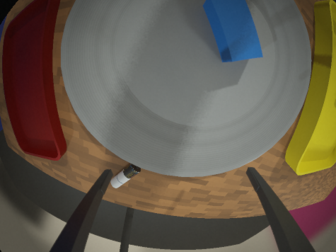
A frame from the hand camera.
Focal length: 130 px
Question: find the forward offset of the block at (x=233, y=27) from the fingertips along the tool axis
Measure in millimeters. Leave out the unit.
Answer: 39

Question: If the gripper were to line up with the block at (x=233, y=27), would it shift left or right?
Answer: right

